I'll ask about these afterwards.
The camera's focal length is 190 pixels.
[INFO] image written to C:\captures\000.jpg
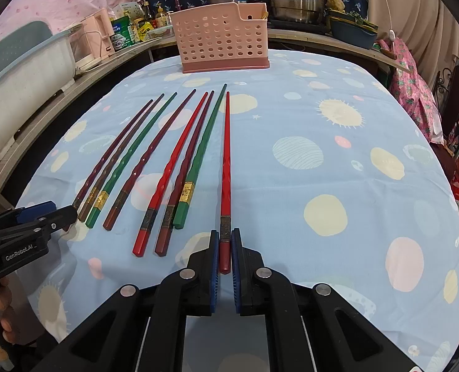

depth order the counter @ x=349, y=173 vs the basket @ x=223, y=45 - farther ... the basket
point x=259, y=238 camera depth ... 12.7 centimetres
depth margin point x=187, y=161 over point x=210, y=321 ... 8.2 centimetres
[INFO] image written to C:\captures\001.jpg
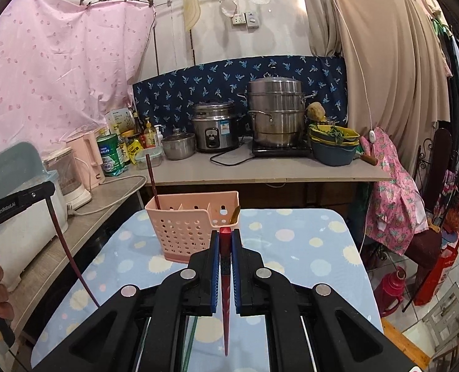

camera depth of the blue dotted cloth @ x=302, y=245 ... 41.6 centimetres
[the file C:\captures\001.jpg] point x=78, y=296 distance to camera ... 29.4 centimetres
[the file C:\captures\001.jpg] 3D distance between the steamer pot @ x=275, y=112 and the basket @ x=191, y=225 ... 63.5 centimetres
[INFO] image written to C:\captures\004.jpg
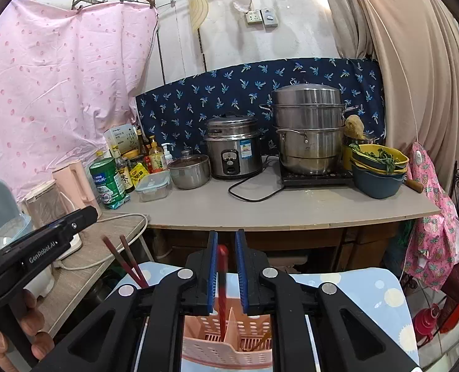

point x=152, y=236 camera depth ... 72.2 centimetres
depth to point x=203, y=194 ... 75.6 centimetres
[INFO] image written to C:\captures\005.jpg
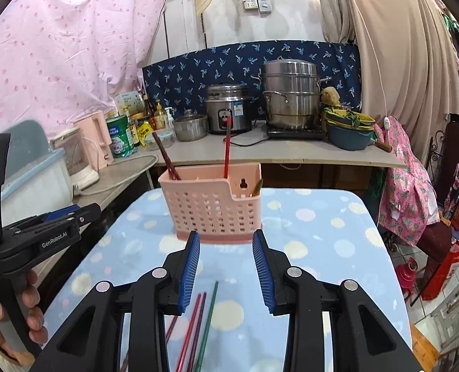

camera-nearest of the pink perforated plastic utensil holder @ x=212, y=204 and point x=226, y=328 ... point x=226, y=328
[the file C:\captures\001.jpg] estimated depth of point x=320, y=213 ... 51.6 centimetres
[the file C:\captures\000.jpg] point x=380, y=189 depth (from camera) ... 13.5 centimetres
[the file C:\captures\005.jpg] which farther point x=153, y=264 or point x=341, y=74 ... point x=341, y=74
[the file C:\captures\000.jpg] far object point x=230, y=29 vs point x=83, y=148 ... point x=230, y=29
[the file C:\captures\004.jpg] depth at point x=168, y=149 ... 112.7 centimetres
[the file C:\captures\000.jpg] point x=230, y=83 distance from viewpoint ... 28.2 centimetres
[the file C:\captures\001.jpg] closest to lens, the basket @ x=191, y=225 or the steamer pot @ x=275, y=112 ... the basket
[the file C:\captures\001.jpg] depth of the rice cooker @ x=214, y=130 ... 94.1 centimetres
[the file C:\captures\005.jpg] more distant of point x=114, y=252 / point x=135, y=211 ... point x=135, y=211
